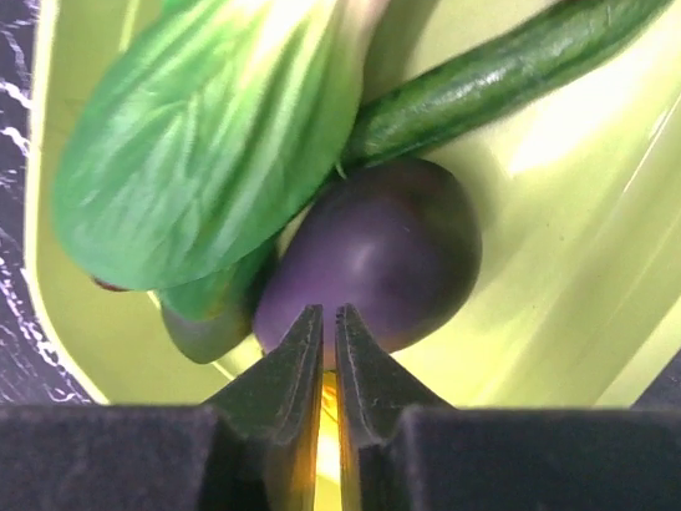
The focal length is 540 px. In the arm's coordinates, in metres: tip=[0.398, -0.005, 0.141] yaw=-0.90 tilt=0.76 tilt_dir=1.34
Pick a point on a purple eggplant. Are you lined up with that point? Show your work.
Purple eggplant: at (380, 254)
Spot straight below the gripper: (407, 258)
Offset right in the image ≈ -0.010 m
Offset up in the image ≈ 0.000 m
Image right, in the arm's axes = (cos(yaw), sin(yaw)) = (cos(-0.90), sin(-0.90)) = (0.622, -0.783)
Image up, in the arm's axes = (-sin(yaw), cos(yaw)) = (0.783, 0.622)
Move = offset right · image right + offset up · image up = -0.010 · (0.622, -0.783) + 0.000 · (0.783, 0.622) = (-0.006, 0.008) m
Target = tip + move = (0.398, -0.005) + (-0.006, 0.008) = (0.392, 0.003) m
Distance to move = √((-0.006)² + 0.008²) = 0.010 m
Lined up (within 0.02 m)? 0.010 < 0.02, so yes
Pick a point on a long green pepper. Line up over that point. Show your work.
Long green pepper: at (517, 66)
Spot straight below the gripper: (407, 258)
Offset right in the image ≈ 0.024 m
Offset up in the image ≈ 0.068 m
Image right, in the arm's axes = (cos(yaw), sin(yaw)) = (cos(-0.90), sin(-0.90)) = (0.622, -0.783)
Image up, in the arm's axes = (-sin(yaw), cos(yaw)) = (0.783, 0.622)
Move = offset right · image right + offset up · image up = 0.024 · (0.622, -0.783) + 0.068 · (0.783, 0.622) = (0.068, 0.024) m
Target = tip + move = (0.398, -0.005) + (0.068, 0.024) = (0.466, 0.019) m
Distance to move = √(0.068² + 0.024²) = 0.072 m
Already lined up (within 0.02 m)? 0.072 ≥ 0.02, so no
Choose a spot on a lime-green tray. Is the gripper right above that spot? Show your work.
Lime-green tray: at (603, 254)
Spot straight below the gripper: (407, 258)
Offset right in the image ≈ 0.061 m
Offset up in the image ≈ -0.006 m
Image right, in the arm's axes = (cos(yaw), sin(yaw)) = (cos(-0.90), sin(-0.90)) = (0.622, -0.783)
Image up, in the arm's axes = (-sin(yaw), cos(yaw)) = (0.783, 0.622)
Move = offset right · image right + offset up · image up = 0.061 · (0.622, -0.783) + (-0.006) · (0.783, 0.622) = (0.033, -0.051) m
Target = tip + move = (0.398, -0.005) + (0.033, -0.051) = (0.431, -0.056) m
Distance to move = √(0.033² + (-0.051)²) = 0.061 m
Lined up (within 0.02 m)? 0.061 ≥ 0.02, so no
